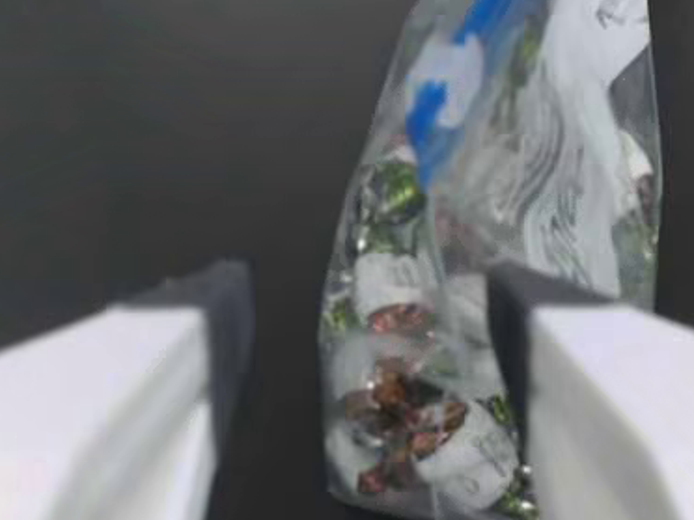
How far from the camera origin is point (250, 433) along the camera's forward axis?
0.975ft

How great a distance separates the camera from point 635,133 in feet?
0.994

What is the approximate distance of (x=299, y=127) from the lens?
1.227 ft

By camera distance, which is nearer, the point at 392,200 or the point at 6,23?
the point at 392,200

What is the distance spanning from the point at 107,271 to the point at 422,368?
12.1 centimetres

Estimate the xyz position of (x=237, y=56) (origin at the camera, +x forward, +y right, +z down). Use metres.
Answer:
(0.400, -0.037, -0.069)

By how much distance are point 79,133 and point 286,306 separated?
10.3 cm

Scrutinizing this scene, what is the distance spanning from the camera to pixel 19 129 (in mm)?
383

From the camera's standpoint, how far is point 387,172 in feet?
0.987

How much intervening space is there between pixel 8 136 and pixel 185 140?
0.058 metres

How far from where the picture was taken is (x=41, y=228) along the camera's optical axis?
1.154 ft

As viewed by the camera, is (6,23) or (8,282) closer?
(8,282)

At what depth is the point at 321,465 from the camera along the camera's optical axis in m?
0.289

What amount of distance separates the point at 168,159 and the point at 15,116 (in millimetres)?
58

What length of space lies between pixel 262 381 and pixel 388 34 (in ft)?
0.488

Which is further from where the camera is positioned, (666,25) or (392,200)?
(666,25)

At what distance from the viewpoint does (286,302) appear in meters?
0.325

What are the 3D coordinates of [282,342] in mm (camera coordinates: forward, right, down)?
(316, -17, 22)

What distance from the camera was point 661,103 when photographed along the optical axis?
37.0cm

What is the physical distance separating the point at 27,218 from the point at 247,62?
93 millimetres

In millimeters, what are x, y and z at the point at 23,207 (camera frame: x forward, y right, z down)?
(358, -97, -16)
